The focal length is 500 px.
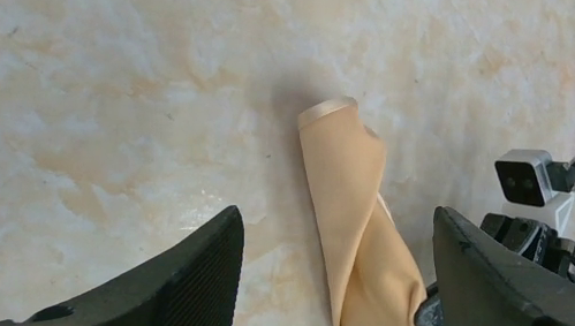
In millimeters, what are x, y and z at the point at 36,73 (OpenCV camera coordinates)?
(-128, -46, 268)

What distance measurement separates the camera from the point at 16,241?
267 mm

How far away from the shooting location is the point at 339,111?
33.1cm

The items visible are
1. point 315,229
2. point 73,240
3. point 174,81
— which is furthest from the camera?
point 315,229

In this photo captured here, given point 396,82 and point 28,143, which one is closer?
point 28,143

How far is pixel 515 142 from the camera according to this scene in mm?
525

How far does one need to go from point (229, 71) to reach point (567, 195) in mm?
279

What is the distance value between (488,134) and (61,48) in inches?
15.56

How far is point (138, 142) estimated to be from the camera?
29.9 cm

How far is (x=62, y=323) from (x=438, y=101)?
0.422 metres

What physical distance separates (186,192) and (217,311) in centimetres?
20.2

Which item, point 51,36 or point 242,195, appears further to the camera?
point 242,195

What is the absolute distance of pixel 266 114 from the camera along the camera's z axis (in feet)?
1.134

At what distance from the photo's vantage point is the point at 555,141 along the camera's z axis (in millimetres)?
577

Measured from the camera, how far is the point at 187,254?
0.108m

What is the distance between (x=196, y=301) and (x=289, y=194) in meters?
0.256

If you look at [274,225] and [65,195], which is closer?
[65,195]

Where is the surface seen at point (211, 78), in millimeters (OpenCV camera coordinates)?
(-47, -54, 322)

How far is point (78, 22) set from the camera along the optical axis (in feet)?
0.913

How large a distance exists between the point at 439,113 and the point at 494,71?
101 millimetres

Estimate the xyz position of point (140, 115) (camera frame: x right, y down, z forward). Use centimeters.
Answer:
(-8.5, -2.8, 29.9)

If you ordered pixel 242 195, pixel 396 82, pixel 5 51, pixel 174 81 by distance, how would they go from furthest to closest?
pixel 396 82
pixel 242 195
pixel 174 81
pixel 5 51

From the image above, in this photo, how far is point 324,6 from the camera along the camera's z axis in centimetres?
36.9
